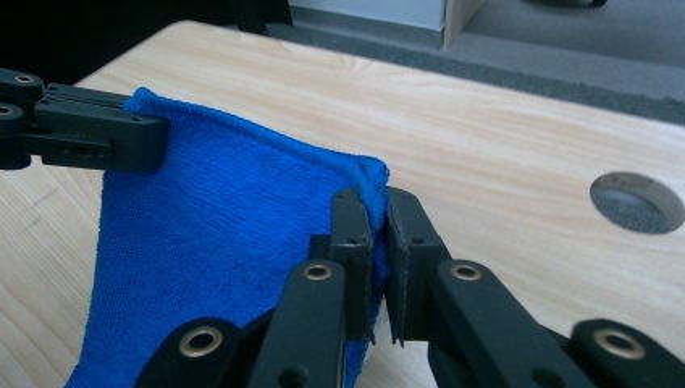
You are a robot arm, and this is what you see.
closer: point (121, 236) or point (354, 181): point (354, 181)
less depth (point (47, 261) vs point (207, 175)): point (207, 175)
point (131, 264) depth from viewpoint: 15.0 cm
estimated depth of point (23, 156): 11.5 cm
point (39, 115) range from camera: 11.7 cm
